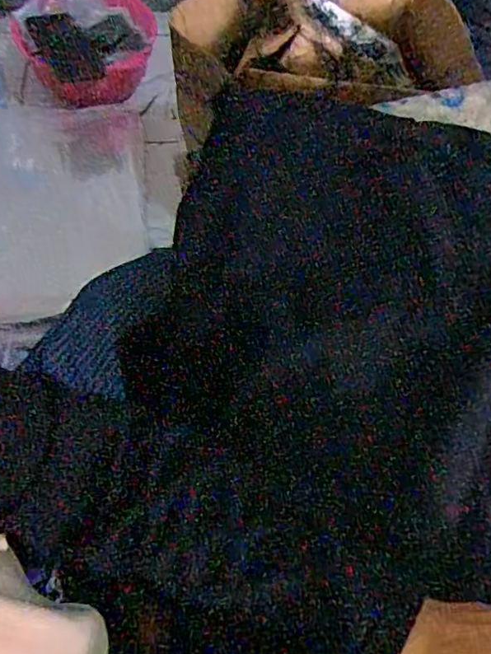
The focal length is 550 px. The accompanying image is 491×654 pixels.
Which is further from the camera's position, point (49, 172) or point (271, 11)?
point (49, 172)

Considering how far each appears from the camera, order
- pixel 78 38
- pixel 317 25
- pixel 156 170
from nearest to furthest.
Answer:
pixel 317 25
pixel 78 38
pixel 156 170

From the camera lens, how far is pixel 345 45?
67.8 cm

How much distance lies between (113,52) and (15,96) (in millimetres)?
191

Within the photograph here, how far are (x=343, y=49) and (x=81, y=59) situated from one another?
367 mm

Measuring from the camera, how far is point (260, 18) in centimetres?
66.4

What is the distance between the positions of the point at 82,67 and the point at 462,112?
53.5 cm

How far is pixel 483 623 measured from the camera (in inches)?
11.82

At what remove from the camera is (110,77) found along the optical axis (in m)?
0.77

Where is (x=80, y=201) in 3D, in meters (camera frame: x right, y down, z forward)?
(-0.275, -0.209, 0.900)

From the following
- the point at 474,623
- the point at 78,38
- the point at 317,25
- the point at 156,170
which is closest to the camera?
the point at 474,623

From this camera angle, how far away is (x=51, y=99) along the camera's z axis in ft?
2.69

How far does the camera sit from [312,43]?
63.7cm

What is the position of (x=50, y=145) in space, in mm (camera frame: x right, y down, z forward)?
(-311, -290, 858)

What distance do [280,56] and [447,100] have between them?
0.21 meters

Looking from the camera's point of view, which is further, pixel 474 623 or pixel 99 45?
pixel 99 45

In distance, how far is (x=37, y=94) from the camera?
0.82m

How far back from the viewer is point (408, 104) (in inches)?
20.37

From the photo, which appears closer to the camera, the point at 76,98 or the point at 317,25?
the point at 317,25

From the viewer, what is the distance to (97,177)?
0.87 metres

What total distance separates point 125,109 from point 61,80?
100 mm

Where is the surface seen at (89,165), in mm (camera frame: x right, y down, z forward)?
(-250, -259, 864)

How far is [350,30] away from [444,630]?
0.65m
